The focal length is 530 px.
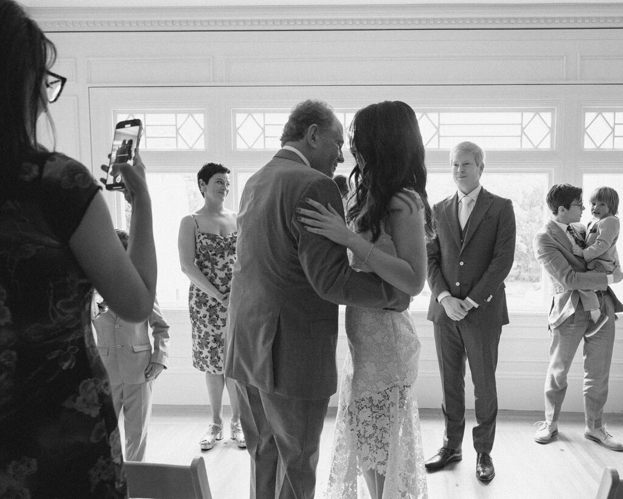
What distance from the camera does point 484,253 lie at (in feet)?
10.1

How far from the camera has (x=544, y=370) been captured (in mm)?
4309

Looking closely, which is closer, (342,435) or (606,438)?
(342,435)

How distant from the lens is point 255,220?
1725 mm

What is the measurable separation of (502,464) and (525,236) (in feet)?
6.53

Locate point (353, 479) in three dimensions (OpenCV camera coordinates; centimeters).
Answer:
(15, 83, 192)

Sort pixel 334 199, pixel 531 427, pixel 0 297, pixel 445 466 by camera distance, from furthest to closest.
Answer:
1. pixel 531 427
2. pixel 445 466
3. pixel 334 199
4. pixel 0 297

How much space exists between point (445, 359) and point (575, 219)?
1326 mm

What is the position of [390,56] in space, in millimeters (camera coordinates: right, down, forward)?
(634, -1547, 4250)

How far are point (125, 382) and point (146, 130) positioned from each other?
2.72 metres

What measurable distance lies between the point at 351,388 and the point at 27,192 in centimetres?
135

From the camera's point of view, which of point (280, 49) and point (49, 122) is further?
point (280, 49)

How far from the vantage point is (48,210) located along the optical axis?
81cm

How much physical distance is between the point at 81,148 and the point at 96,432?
4.07 meters

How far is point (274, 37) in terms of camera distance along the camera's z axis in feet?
14.0

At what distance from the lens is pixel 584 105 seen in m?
4.22

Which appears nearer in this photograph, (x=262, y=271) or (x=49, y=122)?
(x=49, y=122)

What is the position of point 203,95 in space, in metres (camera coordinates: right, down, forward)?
(-0.89, -1.26, 4.36)

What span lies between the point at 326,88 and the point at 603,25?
2.22 m

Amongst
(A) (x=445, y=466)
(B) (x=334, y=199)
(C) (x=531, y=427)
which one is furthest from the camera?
(C) (x=531, y=427)

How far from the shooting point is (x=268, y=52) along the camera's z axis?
430cm

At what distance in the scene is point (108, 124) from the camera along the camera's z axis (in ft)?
14.6

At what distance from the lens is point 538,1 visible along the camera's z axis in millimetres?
4035
